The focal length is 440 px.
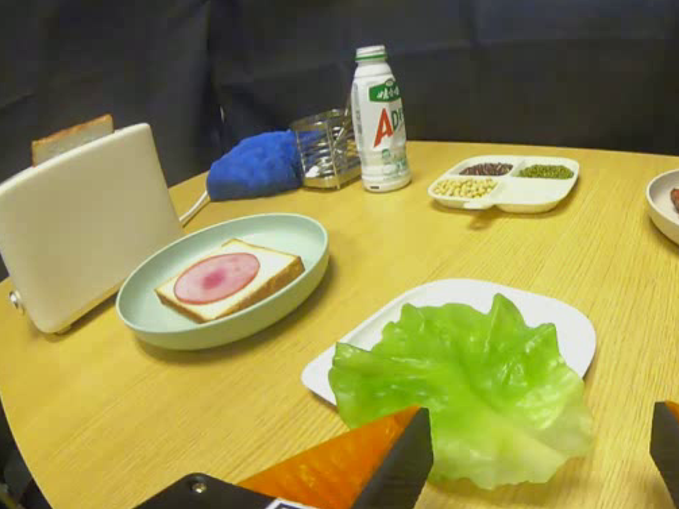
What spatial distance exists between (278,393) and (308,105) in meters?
0.94

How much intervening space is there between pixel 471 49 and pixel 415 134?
22.7 cm

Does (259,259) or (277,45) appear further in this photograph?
(277,45)

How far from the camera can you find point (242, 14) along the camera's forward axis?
1.14 meters

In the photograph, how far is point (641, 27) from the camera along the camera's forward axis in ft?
1.50

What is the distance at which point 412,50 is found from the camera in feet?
2.55

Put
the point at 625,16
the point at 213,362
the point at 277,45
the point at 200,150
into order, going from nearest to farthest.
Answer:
the point at 213,362 → the point at 625,16 → the point at 277,45 → the point at 200,150

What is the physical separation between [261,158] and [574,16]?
0.55 metres

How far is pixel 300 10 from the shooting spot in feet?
3.16

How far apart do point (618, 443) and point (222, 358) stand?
26.8cm

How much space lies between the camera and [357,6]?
837 mm

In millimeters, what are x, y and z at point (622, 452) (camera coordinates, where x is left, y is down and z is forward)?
(-119, 111, 156)

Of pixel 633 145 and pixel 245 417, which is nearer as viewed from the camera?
pixel 245 417

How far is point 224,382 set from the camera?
0.29m

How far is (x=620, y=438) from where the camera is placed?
6.43 inches

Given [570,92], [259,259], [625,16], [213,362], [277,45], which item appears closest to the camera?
[213,362]

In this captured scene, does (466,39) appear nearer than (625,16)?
No

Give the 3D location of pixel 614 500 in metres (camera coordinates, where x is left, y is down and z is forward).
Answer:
(-0.101, 0.126, 0.136)

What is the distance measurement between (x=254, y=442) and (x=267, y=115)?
1.11 m

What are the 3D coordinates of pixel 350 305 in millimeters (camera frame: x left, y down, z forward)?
(-7, 44, 343)

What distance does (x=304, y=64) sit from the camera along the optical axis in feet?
3.31

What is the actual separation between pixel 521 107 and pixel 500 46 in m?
0.13

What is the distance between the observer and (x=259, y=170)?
0.66 m
